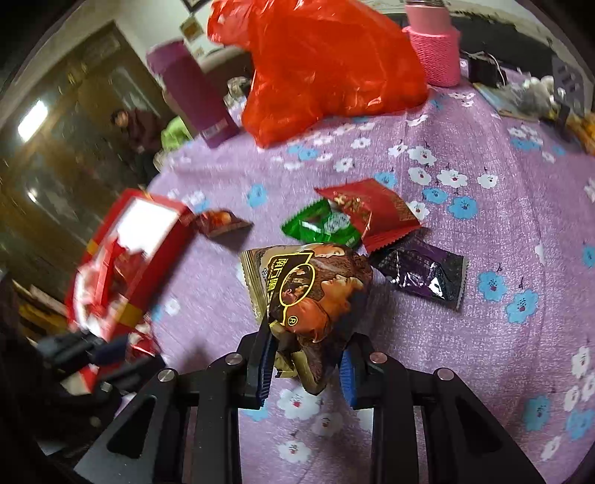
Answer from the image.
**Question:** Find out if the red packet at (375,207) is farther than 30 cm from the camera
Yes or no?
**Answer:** no

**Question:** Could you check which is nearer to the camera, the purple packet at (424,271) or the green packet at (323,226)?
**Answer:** It looks like the purple packet is nearer.

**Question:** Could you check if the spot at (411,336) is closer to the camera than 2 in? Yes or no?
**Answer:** no

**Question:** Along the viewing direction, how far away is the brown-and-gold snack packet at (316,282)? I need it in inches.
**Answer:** I'd say 4.1 in.

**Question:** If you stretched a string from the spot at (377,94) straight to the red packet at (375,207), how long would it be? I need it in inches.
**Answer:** ~6.7 in

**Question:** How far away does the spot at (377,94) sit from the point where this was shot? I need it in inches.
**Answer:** Roughly 8.0 in.

